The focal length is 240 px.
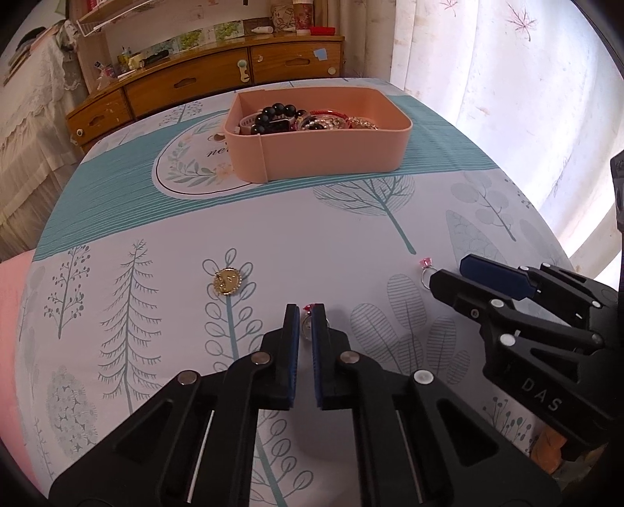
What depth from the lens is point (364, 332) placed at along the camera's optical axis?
0.425ft

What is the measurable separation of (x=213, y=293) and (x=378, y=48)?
0.814 m

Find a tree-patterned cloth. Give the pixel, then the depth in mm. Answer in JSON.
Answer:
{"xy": [312, 234], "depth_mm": 172}

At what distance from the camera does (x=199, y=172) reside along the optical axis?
0.733 feet

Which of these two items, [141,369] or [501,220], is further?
[501,220]

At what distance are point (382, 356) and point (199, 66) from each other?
3.054ft

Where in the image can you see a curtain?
(507, 98)

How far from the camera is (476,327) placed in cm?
12.4

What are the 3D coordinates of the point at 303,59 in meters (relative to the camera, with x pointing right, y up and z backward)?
(-0.010, 0.662, -0.669)

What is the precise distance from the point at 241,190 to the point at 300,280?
0.338 feet

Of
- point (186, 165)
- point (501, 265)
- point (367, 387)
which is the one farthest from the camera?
point (186, 165)

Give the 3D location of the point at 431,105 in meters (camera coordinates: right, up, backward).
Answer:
(0.287, 0.317, -0.423)

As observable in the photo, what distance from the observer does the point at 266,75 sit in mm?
694

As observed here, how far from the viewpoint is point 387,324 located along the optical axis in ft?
0.431

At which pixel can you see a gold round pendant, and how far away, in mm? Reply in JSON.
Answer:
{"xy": [227, 282], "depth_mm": 146}

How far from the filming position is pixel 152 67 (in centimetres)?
65.0

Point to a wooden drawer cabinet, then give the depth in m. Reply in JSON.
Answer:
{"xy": [218, 78], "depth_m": 0.659}

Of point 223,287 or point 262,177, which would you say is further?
point 262,177

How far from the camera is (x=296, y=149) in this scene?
0.184 metres

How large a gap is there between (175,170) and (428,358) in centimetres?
28.7

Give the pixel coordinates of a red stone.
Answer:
[307, 323]

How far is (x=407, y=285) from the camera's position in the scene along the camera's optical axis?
146mm

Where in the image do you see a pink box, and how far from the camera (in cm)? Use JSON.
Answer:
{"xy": [324, 154], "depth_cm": 19.1}
